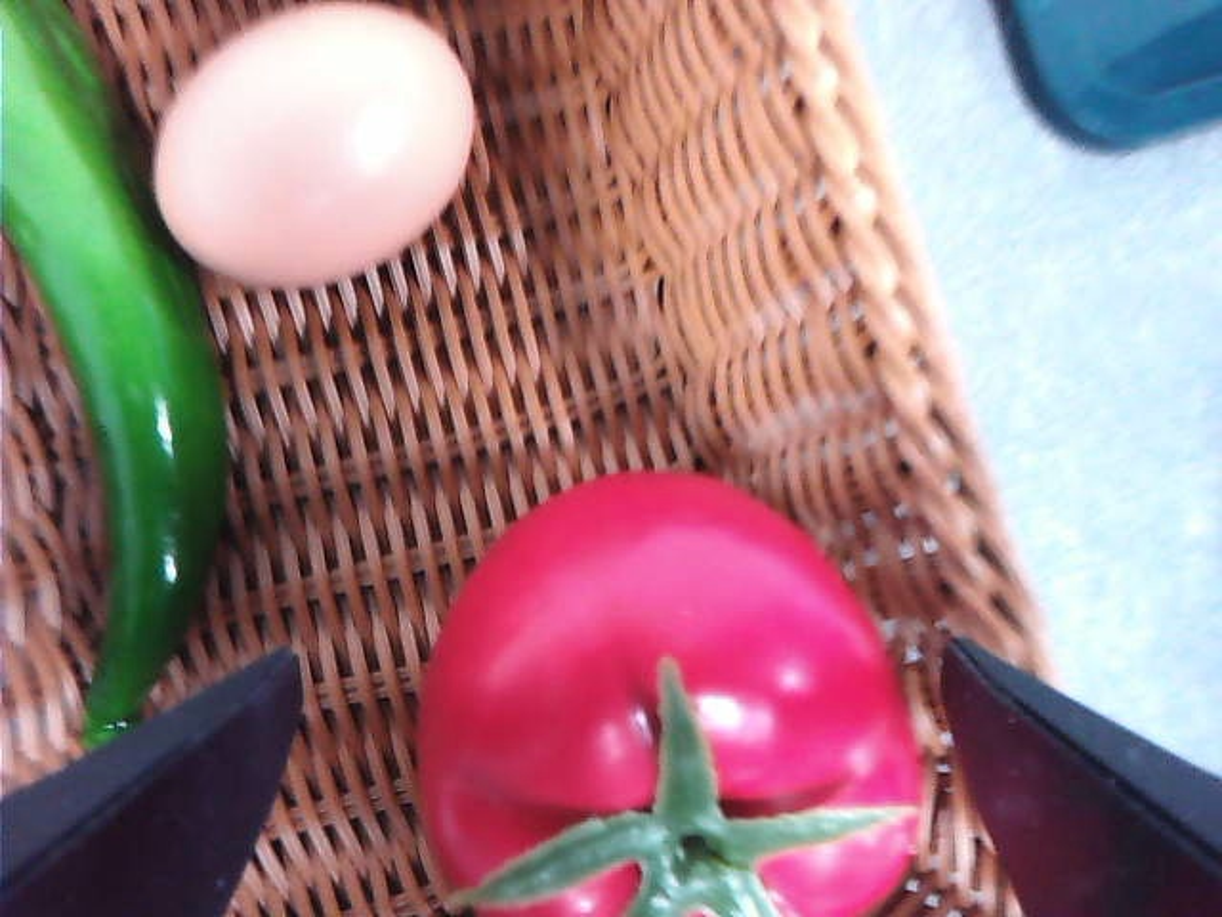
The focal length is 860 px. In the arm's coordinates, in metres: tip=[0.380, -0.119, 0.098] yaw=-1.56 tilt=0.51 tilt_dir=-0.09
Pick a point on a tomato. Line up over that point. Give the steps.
Tomato: pixel (659, 698)
Where the gripper would land: (632, 667)
Error right in the image ≈ 0.003 m
Error up in the image ≈ -0.003 m
Image right, in the arm's axes = (cos(yaw), sin(yaw)) = (cos(-1.56), sin(-1.56)) = (0.011, -1.000)
Image up, in the arm's axes = (-sin(yaw), cos(yaw)) = (1.000, 0.011)
Move = error right × image right + error up × image up = 0.003 × (0.011, -1.000) + (-0.003) × (1.000, 0.011) = (-0.003, -0.003) m
Target = tip + move = (0.380, -0.119) + (-0.003, -0.003) = (0.377, -0.122) m
Length of the move = √((-0.003)² + (-0.003)²) = 0.004 m
Lined up before moving (within 0.02 m)? 0.004 < 0.02, so yes
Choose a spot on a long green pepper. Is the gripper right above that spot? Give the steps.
Long green pepper: pixel (132, 383)
Where the gripper would land: (632, 667)
Error right in the image ≈ -0.088 m
Error up in the image ≈ 0.049 m
Image right, in the arm's axes = (cos(yaw), sin(yaw)) = (cos(-1.56), sin(-1.56)) = (0.011, -1.000)
Image up, in the arm's axes = (-sin(yaw), cos(yaw)) = (1.000, 0.011)
Move = error right × image right + error up × image up = -0.088 × (0.011, -1.000) + 0.049 × (1.000, 0.011) = (0.048, 0.089) m
Target = tip + move = (0.380, -0.119) + (0.048, 0.089) = (0.428, -0.030) m
Length of the move = √(0.048² + 0.089²) = 0.101 m
Lined up (within 0.02 m)? 0.101 ≥ 0.02, so no
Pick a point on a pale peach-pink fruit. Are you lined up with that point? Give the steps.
Pale peach-pink fruit: pixel (316, 146)
Where the gripper would land: (632, 667)
Error right in the image ≈ -0.054 m
Error up in the image ≈ 0.090 m
Image right, in the arm's axes = (cos(yaw), sin(yaw)) = (cos(-1.56), sin(-1.56)) = (0.011, -1.000)
Image up, in the arm's axes = (-sin(yaw), cos(yaw)) = (1.000, 0.011)
Move = error right × image right + error up × image up = -0.054 × (0.011, -1.000) + 0.090 × (1.000, 0.011) = (0.089, 0.055) m
Target = tip + move = (0.380, -0.119) + (0.089, 0.055) = (0.469, -0.064) m
Length of the move = √(0.089² + 0.055²) = 0.105 m
Lined up (within 0.02 m)? 0.105 ≥ 0.02, so no
